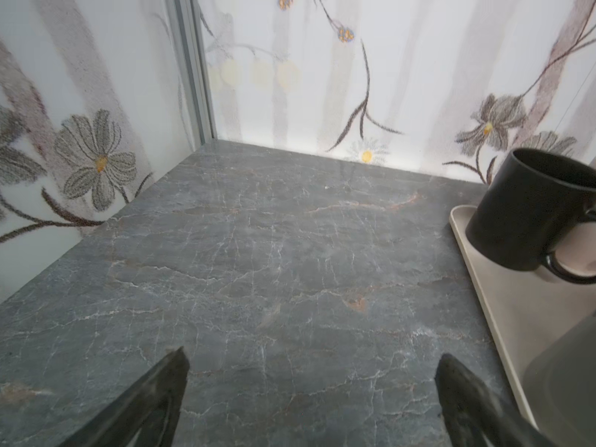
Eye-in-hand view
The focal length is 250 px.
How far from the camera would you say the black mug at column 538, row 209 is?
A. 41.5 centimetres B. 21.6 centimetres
B
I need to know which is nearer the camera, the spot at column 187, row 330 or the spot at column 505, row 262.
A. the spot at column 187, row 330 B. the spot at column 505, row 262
A
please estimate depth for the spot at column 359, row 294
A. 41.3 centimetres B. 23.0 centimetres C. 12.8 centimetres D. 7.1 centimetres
B
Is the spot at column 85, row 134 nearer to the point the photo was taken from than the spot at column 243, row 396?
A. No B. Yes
A
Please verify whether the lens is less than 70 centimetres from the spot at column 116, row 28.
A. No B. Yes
B
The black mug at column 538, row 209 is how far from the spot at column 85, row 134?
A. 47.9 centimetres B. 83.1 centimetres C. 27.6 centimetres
A
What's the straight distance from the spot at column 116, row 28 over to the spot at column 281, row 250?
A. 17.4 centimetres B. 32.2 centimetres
B
